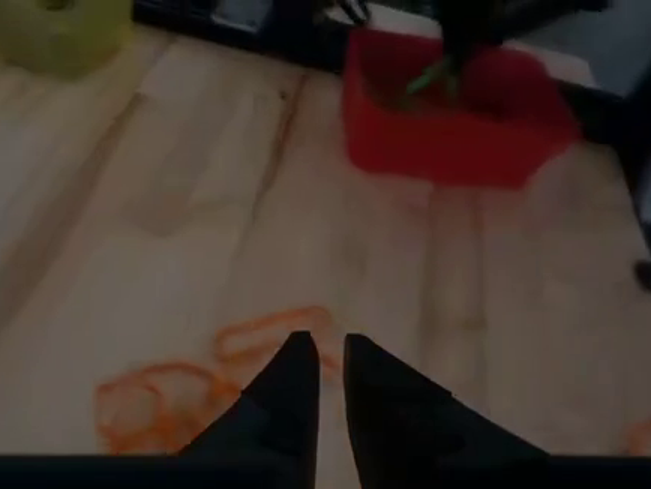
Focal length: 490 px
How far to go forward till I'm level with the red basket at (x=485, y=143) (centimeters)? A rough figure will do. ~31 cm
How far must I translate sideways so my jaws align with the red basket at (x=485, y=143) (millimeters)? right by 147 mm
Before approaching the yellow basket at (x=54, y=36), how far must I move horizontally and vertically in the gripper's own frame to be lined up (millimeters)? left by 205 mm / up by 104 mm
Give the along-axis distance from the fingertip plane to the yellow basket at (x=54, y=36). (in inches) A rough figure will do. ~13 in
